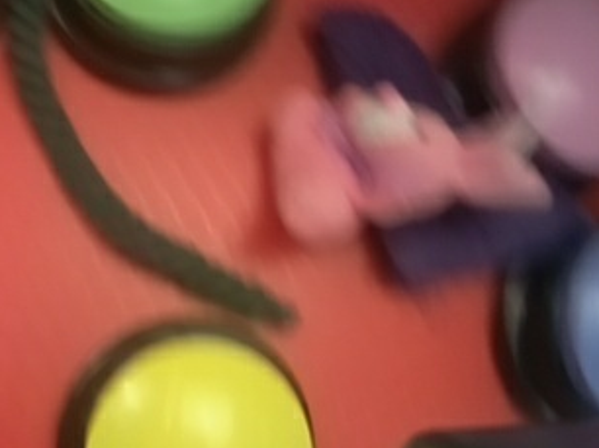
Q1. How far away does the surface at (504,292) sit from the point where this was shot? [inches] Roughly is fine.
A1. Roughly 11 in.

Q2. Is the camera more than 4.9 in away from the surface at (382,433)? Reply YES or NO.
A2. YES.

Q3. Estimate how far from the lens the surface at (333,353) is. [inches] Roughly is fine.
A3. It's roughly 9 in from the lens.

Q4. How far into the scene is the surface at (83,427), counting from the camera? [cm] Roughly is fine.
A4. Roughly 19 cm.

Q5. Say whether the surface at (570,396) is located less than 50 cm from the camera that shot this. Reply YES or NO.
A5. YES.

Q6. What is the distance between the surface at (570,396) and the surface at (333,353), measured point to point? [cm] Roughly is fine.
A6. About 9 cm, straight-line.

